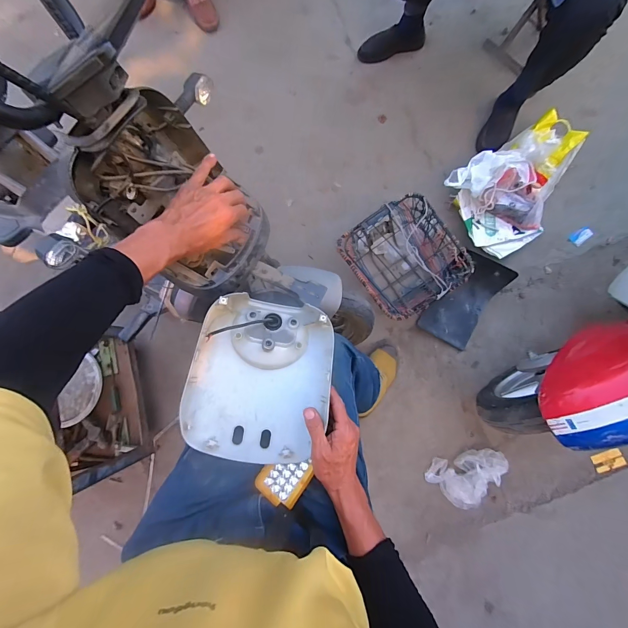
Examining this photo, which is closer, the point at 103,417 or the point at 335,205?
the point at 103,417

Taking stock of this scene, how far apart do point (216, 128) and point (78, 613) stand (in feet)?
4.459

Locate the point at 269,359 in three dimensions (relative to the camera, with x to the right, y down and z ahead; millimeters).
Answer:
(-73, 74, 528)

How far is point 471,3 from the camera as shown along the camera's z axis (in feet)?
3.723

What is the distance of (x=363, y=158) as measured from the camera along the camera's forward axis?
1.111m

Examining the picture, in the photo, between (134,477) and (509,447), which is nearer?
(509,447)

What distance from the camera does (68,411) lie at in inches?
37.98

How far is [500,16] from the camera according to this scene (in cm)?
112.0

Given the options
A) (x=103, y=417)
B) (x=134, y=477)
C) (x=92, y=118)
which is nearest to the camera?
(x=92, y=118)

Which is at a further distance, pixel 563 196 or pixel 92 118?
pixel 563 196

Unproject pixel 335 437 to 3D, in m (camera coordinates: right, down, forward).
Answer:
(0.032, 0.183, 0.476)

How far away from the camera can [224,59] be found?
1229 mm

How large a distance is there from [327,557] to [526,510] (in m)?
0.900

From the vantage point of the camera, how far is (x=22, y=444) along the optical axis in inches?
9.58

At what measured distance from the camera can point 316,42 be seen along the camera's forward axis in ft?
3.972

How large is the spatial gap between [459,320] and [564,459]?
51.8 centimetres

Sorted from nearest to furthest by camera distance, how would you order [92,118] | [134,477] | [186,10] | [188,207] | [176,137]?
1. [92,118]
2. [188,207]
3. [176,137]
4. [134,477]
5. [186,10]

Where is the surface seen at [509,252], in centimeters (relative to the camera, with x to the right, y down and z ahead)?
(60.9, -19.1, 100.1)

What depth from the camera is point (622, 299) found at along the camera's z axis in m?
0.721

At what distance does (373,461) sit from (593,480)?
67.3cm

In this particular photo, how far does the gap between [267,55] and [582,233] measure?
1.288 m

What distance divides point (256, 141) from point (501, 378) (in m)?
1.163

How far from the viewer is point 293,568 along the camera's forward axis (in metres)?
0.355
